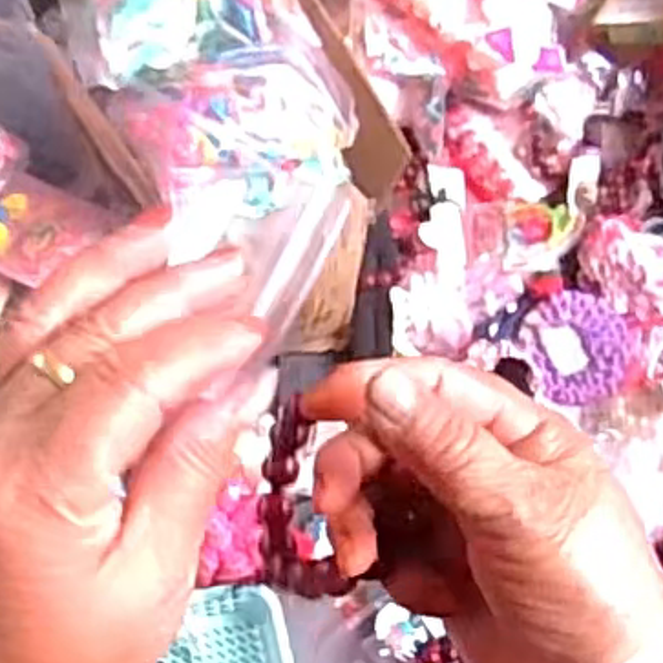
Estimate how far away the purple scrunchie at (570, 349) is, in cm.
89.3
